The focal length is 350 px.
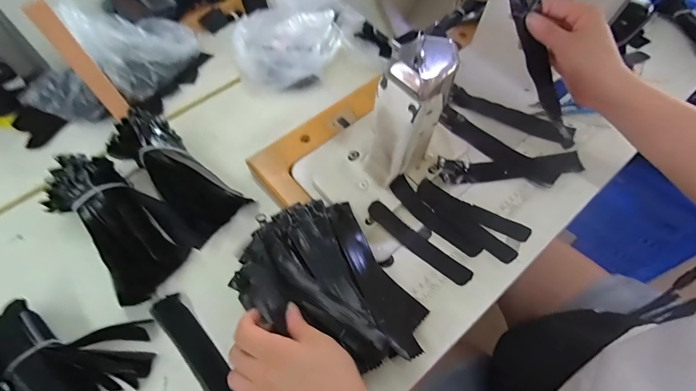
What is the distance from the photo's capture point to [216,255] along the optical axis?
1.460 feet

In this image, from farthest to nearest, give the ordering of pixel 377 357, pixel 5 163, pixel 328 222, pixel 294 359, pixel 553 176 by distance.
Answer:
pixel 5 163 > pixel 553 176 > pixel 328 222 > pixel 377 357 > pixel 294 359

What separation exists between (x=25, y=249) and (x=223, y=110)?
1.091 ft

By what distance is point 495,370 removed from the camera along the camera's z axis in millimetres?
461

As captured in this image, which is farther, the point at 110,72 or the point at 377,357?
the point at 110,72

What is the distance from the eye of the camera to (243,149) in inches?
21.61

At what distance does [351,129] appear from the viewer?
1.661ft

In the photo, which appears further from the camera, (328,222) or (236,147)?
(236,147)

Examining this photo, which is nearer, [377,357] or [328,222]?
[377,357]

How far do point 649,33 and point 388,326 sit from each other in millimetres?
673

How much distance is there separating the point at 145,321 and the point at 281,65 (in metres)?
0.41

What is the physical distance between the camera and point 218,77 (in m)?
0.64

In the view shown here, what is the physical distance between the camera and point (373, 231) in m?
0.43

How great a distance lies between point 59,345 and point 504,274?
1.585 feet

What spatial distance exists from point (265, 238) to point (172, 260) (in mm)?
131

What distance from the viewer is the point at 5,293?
1.390 feet

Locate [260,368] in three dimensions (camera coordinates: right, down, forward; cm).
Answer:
(-7.6, 15.0, 30.5)

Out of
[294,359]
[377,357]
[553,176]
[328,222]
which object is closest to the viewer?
[294,359]

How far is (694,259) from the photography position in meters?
0.48

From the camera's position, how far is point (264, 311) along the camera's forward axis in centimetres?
38.5

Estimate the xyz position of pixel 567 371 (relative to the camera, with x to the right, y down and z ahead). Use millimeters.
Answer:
(264, 212, 423)

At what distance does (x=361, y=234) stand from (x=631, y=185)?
39.9 centimetres

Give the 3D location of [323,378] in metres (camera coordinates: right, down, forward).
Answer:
(-0.020, 0.150, 0.289)
